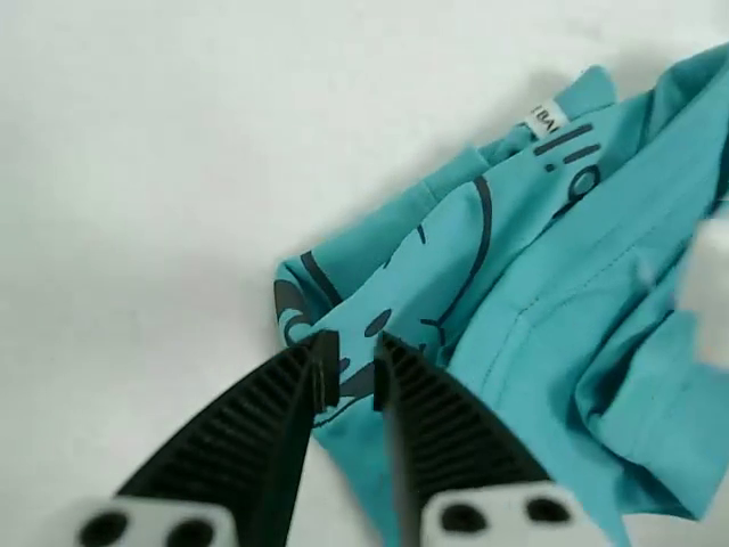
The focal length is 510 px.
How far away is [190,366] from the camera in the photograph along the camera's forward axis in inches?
7.77

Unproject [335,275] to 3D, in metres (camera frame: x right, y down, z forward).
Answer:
(-0.010, 0.001, 0.186)

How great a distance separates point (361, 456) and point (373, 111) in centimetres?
12.3

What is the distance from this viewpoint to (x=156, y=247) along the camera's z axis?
18.9 centimetres

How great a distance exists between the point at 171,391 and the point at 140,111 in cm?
10.4

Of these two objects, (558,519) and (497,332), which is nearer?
(558,519)

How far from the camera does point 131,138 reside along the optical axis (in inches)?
7.17

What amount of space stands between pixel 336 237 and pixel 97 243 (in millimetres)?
88

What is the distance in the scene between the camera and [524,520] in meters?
0.073

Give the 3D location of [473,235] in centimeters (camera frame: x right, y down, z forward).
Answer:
(3.7, -1.3, 17.4)

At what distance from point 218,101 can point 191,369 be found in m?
0.099

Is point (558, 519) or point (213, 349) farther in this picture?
point (213, 349)

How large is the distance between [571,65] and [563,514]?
14.8 cm

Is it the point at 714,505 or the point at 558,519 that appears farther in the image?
the point at 714,505

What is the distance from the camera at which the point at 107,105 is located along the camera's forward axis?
0.180m

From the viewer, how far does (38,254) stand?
0.191 m

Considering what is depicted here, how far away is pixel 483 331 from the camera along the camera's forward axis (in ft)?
0.574

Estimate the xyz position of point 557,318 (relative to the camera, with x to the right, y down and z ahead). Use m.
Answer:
(0.069, 0.016, 0.183)

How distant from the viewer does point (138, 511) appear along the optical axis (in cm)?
7.3

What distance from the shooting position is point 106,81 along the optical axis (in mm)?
179

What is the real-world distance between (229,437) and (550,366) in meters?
0.130
